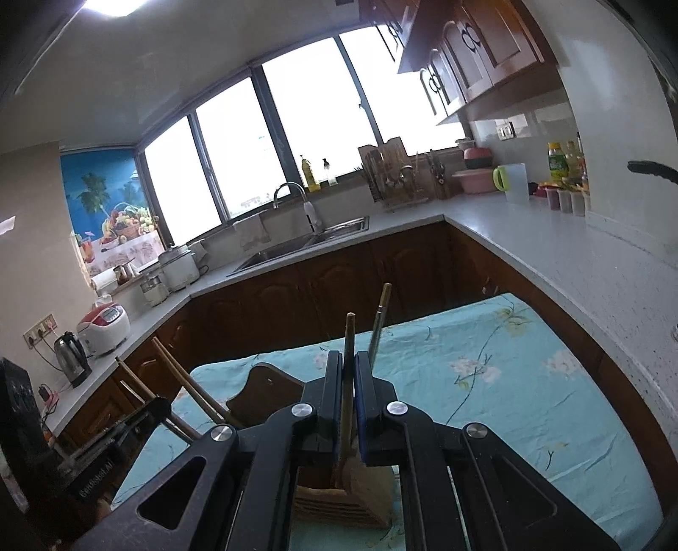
the depth at point column 296, row 102? Tell me briefly.
=> 1.51 m from the camera.
Estimate the distance between the camera and point column 409, row 79. Answer in a sentence.
=> I'd say 1.35 m.
what depth is point column 194, row 116 at
Tell me briefly.
=> Depth: 1.54 m.
Depth of point column 245, row 122 from the viewer? Tell me briefly.
=> 1.59 m, roughly.
How far from the camera would you say point column 471, row 221 is? Tell me briefly.
=> Maybe 0.82 m.
depth from camera for point column 159, row 407
Tell me briefly.
=> Depth: 0.15 m.
Say the depth of point column 326, row 287. Tell me briefly.
=> Roughly 1.25 m.
If I drew a straight line from point column 296, row 102 to point column 245, row 122, how long would it be? Tell me briefly.
=> ~0.42 m
